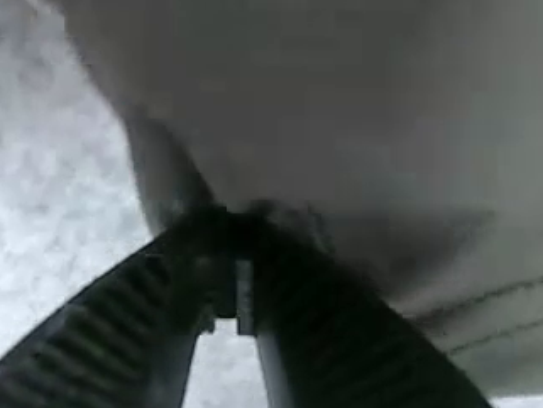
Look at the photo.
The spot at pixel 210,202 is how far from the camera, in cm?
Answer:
14.2
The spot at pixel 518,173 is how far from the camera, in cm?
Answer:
12.7
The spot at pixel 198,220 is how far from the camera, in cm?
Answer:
13.5
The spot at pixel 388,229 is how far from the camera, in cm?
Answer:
13.8
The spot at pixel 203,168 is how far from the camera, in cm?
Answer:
13.8
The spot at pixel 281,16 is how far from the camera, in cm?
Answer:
11.1
